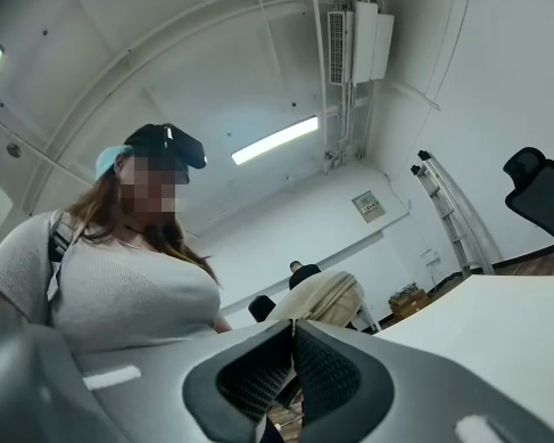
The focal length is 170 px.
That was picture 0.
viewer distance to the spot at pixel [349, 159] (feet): 11
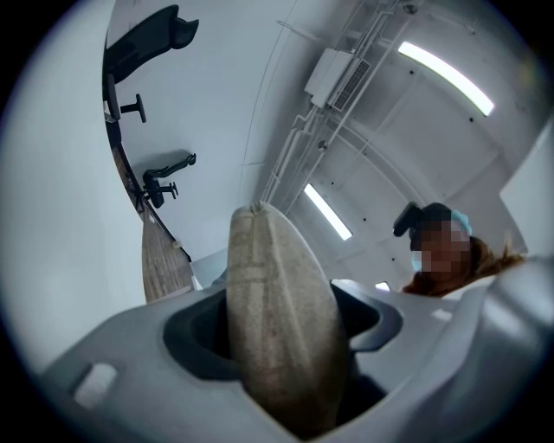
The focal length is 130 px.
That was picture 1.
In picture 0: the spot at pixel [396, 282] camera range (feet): 8
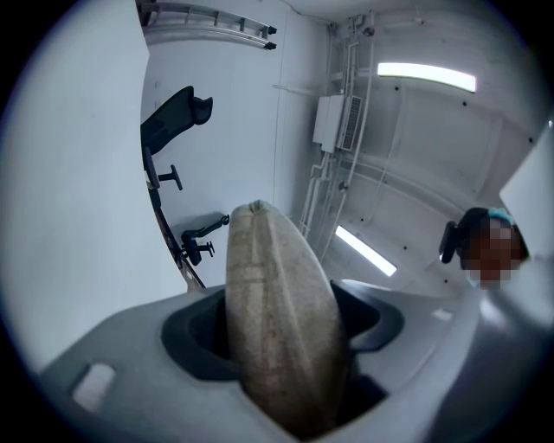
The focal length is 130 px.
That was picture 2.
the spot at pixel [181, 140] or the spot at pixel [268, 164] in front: spot at pixel [181, 140]
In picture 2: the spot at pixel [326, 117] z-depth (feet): 6
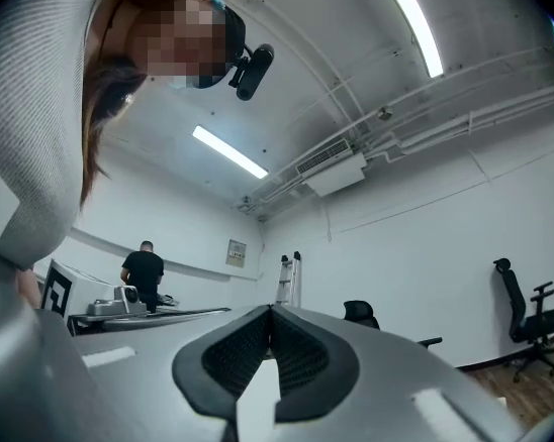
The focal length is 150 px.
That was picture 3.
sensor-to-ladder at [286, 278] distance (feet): 9
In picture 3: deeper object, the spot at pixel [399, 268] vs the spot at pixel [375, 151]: spot at pixel [375, 151]
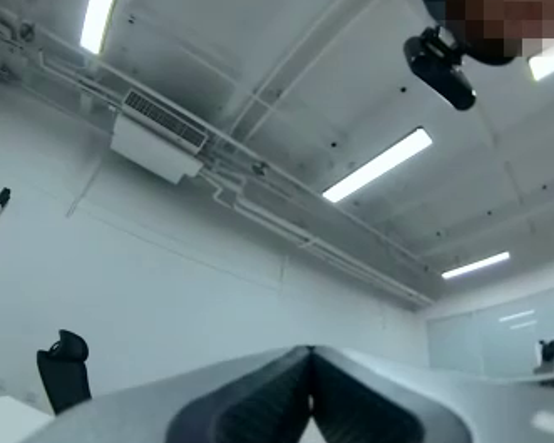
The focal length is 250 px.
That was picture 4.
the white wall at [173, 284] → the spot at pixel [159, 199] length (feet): 3
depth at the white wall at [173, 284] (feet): 8
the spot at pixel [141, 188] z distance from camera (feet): 9
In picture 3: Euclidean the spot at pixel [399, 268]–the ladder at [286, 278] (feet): 6
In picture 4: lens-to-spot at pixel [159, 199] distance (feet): 9
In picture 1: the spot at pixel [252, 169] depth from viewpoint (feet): 9
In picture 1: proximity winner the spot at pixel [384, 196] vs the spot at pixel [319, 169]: spot at pixel [384, 196]
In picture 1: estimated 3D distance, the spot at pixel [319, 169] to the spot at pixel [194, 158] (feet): 8
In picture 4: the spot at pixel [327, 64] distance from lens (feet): 7
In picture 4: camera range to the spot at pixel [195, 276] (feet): 9
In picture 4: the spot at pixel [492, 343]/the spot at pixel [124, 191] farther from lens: spot at pixel [492, 343]
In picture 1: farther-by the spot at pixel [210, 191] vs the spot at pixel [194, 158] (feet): 3
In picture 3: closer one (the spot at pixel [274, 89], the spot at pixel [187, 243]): spot at pixel [274, 89]
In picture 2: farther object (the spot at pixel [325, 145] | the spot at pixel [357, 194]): spot at pixel [357, 194]
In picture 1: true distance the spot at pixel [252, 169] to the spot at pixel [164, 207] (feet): 7
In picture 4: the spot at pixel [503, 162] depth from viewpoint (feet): 9
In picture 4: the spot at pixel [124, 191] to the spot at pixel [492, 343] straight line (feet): 20
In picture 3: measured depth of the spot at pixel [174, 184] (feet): 9
